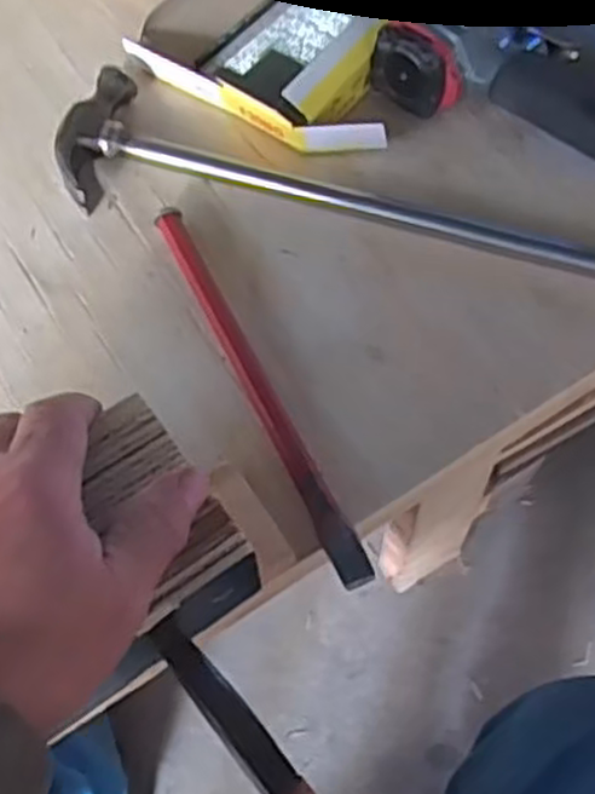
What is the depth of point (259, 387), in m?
0.45
